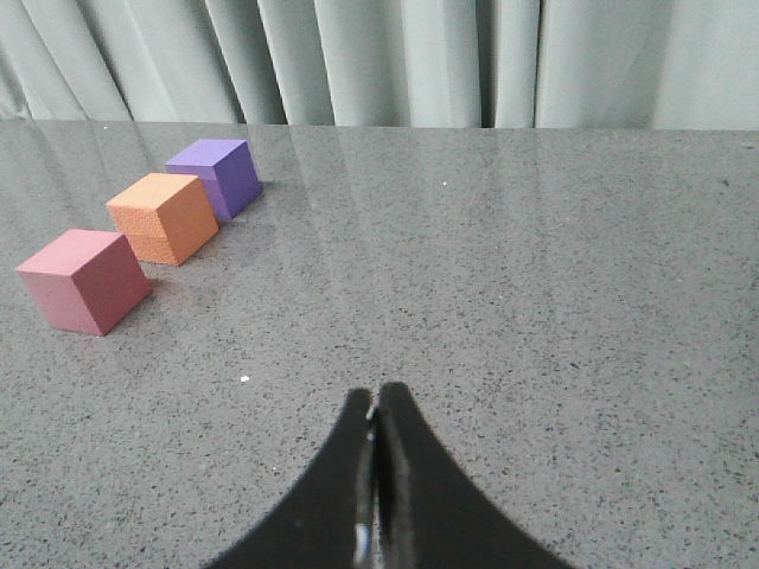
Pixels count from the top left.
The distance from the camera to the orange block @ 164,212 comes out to 20in.
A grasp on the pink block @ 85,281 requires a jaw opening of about 3in.
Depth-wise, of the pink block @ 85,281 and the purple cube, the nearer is the pink block.
